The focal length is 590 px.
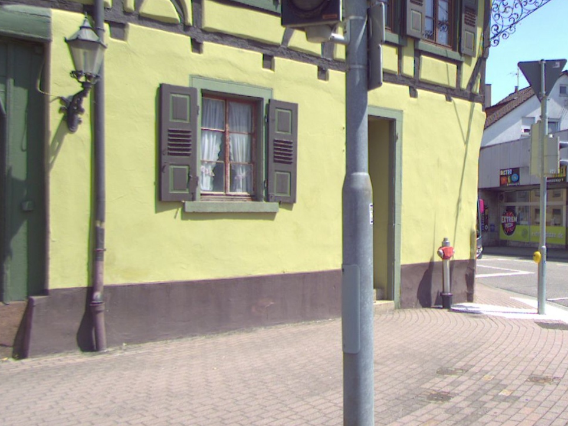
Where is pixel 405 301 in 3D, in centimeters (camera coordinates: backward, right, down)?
(-979, 208, 145)

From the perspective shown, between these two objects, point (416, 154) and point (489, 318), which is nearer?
point (489, 318)

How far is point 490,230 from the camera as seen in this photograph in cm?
3592

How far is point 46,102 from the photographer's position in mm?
6759

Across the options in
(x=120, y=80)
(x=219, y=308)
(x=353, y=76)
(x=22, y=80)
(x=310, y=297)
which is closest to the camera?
(x=353, y=76)

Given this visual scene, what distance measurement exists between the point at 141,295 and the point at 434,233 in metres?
5.32

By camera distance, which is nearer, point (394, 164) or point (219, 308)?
point (219, 308)

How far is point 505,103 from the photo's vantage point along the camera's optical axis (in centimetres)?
4008

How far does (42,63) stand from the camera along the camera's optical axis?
6789 millimetres

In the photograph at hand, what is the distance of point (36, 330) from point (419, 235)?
6056 millimetres

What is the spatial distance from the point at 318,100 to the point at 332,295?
2822mm

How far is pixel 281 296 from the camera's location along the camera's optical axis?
27.3 ft

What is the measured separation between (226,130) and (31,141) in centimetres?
236

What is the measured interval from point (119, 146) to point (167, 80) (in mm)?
996

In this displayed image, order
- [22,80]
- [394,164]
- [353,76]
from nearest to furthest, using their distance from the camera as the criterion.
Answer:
1. [353,76]
2. [22,80]
3. [394,164]

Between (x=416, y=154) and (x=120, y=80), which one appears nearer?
(x=120, y=80)

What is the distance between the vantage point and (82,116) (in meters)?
6.90

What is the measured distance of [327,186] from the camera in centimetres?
887

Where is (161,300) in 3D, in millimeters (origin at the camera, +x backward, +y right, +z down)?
(-7392, -1466, 1024)

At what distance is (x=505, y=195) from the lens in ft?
116

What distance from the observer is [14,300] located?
264 inches

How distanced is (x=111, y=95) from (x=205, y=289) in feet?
8.28

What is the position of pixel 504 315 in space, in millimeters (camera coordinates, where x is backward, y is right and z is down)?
(-9135, 3593, 1615)
